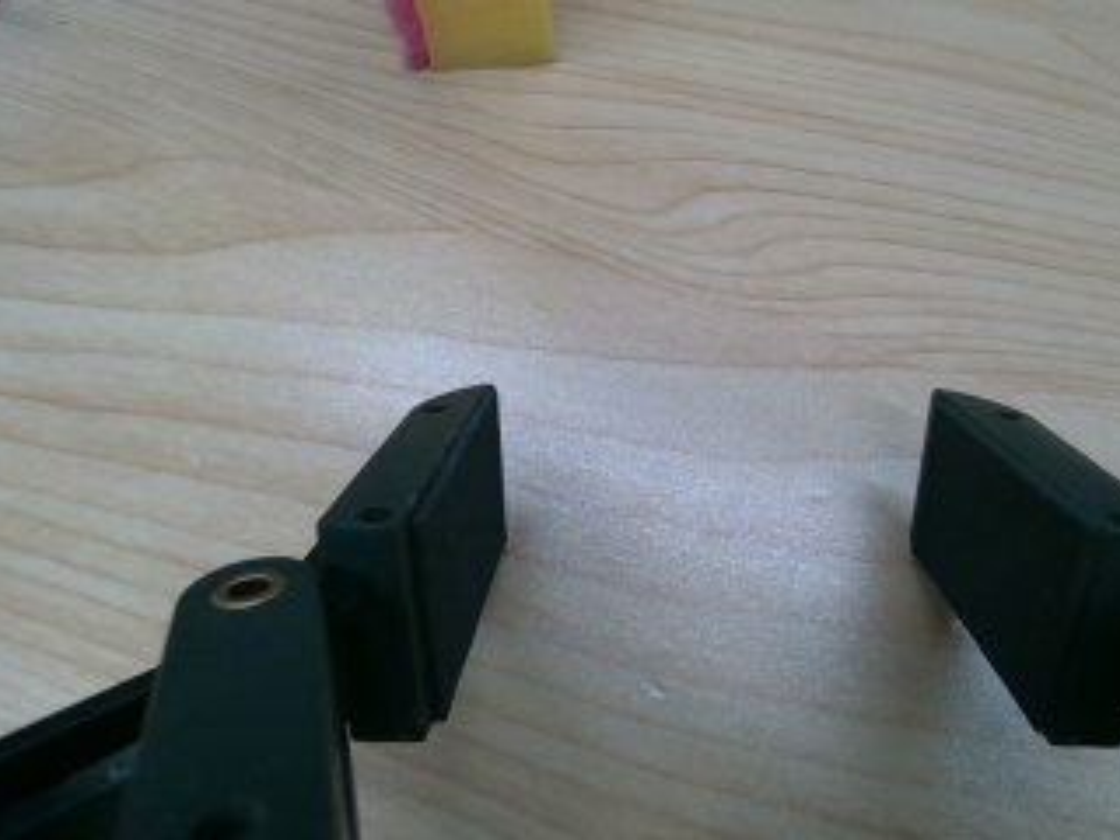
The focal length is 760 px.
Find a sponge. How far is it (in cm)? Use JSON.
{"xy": [488, 43], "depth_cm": 15.1}
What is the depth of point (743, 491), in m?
0.111
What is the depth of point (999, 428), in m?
0.082
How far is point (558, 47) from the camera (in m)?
0.160
